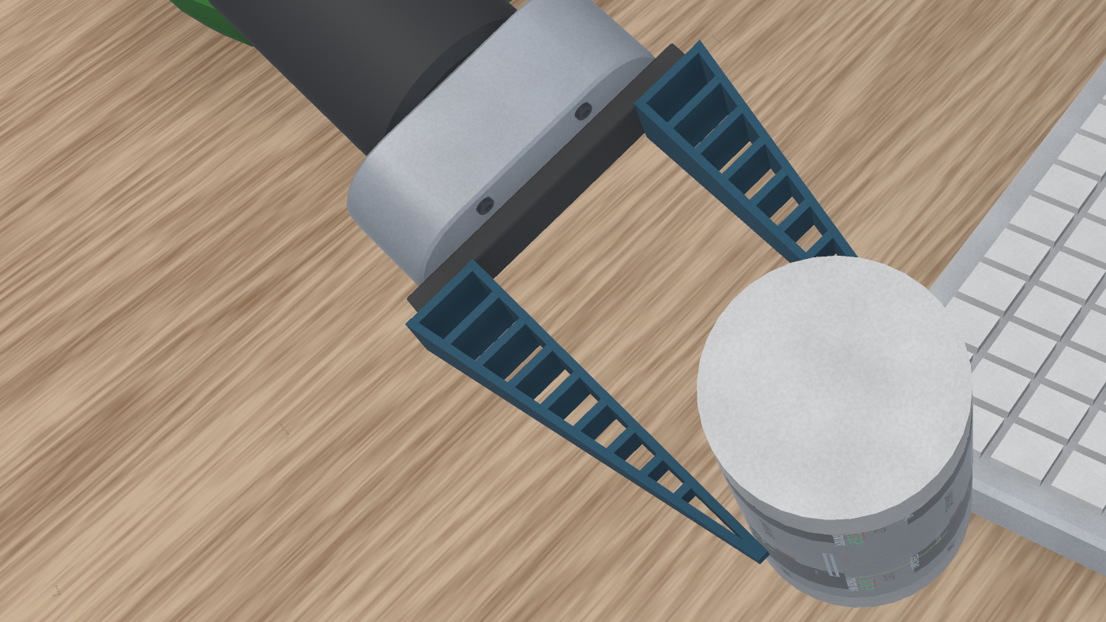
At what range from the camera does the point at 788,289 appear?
445mm

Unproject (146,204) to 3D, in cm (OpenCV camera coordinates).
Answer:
(-13.6, -3.6, 71.6)

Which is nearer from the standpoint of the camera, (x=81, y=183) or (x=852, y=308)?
(x=852, y=308)

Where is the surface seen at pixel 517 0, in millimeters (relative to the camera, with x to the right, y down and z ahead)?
(-13, -116, 798)

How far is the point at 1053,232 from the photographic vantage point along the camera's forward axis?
2.256ft

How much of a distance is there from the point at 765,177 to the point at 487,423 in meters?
0.147

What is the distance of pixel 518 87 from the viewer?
1.736 ft

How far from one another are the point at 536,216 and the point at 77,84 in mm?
281

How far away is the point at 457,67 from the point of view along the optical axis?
535 mm

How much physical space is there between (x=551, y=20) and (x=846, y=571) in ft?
0.513

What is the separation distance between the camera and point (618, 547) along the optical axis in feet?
2.021

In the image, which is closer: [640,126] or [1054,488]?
[640,126]

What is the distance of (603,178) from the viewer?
72.8 centimetres

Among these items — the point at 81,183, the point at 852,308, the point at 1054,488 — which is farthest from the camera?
the point at 81,183

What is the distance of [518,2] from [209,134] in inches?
5.18

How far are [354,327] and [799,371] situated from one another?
0.865 feet

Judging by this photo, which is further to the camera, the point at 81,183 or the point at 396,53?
the point at 81,183

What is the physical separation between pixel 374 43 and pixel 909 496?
7.51 inches

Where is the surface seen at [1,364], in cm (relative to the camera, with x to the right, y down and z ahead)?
(-17.1, 1.7, 66.3)

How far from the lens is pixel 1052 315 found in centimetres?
66.1

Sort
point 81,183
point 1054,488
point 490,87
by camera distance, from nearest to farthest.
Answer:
1. point 490,87
2. point 1054,488
3. point 81,183

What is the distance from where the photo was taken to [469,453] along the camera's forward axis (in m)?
0.640

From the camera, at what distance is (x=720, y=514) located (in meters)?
0.507
